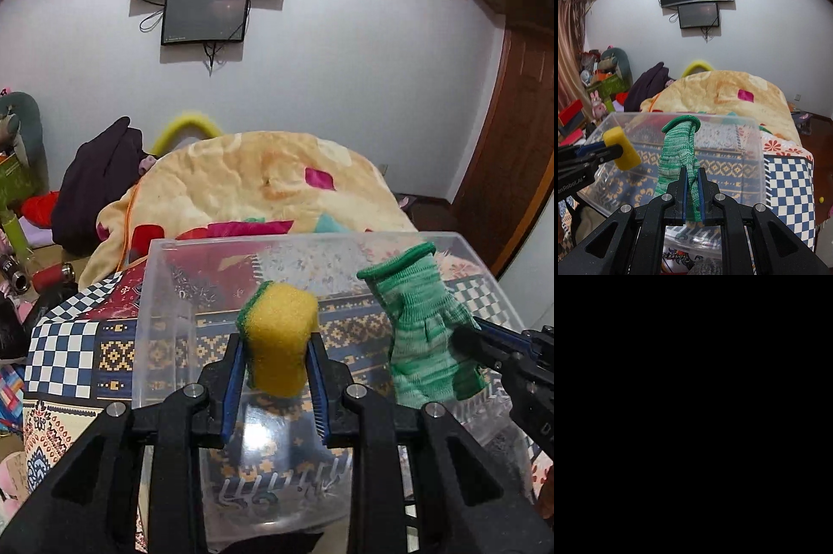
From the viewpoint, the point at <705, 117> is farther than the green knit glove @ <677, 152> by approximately 53 mm.
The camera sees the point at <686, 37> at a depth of 1093 mm.
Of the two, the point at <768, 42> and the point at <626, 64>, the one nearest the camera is the point at <768, 42>.
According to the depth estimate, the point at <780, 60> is 1020 mm from the camera.
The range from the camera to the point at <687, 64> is 1311 mm.
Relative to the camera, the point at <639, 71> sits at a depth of 1436 mm.
